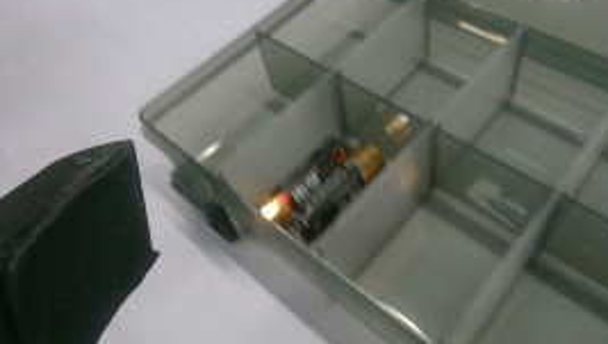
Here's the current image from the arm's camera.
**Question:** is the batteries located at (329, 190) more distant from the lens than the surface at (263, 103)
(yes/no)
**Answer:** No

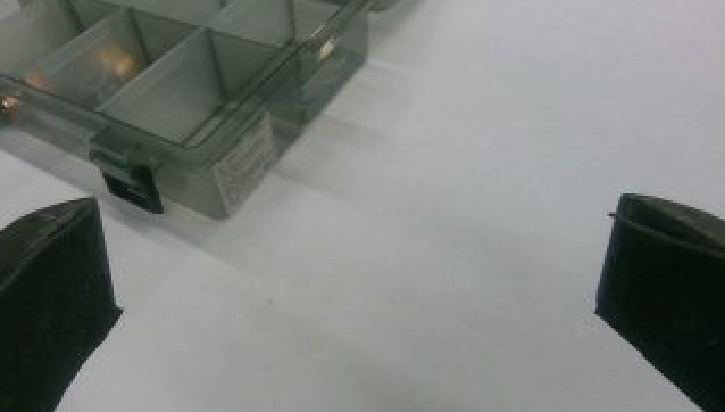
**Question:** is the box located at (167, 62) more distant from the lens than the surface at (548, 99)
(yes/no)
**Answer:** No

